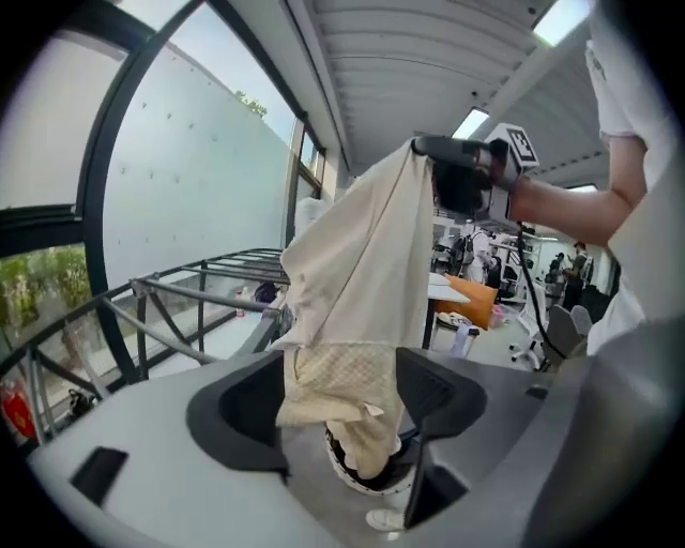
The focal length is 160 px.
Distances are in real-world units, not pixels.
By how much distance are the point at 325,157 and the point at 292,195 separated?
1.332 metres

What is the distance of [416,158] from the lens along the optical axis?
0.163 metres

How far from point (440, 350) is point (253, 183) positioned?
221.5cm

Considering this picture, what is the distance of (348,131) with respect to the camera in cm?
219.5

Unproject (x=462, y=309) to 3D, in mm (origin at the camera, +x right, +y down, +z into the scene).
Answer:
(1047, 315, 1213)

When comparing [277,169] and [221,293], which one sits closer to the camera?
[221,293]

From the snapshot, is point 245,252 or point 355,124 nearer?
point 245,252

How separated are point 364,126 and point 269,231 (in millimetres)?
2283

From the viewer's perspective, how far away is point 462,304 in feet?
3.979

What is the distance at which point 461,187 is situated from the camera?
0.582 feet

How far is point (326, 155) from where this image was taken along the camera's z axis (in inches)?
94.25

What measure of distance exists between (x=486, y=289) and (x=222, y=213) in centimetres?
215.5

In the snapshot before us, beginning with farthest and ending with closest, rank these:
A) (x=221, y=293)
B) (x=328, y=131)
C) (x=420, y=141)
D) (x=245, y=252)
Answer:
(x=328, y=131), (x=221, y=293), (x=245, y=252), (x=420, y=141)

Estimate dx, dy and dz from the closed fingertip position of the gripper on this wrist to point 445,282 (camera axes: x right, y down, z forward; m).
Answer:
(0.832, 0.013, 1.088)

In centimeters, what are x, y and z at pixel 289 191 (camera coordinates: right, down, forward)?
(-60.4, -93.6, 166.0)

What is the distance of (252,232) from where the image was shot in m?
1.260

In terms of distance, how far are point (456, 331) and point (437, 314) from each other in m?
0.242

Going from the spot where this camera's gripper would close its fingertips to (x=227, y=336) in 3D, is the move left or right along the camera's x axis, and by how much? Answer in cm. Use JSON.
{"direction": "left", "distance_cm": 74.2}

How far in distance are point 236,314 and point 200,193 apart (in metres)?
0.870

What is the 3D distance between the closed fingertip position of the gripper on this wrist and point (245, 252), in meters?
0.888

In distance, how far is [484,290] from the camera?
1151 millimetres

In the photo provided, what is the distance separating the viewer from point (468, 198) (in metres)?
0.179

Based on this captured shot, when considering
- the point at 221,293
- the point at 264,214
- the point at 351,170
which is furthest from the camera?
the point at 351,170

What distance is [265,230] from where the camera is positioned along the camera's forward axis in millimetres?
1455

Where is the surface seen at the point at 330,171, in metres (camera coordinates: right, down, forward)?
(-0.216, -1.709, 2.439)

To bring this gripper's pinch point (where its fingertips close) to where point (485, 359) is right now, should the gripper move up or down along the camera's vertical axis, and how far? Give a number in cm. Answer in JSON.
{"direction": "down", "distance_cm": 84.6}

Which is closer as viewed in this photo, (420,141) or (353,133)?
(420,141)
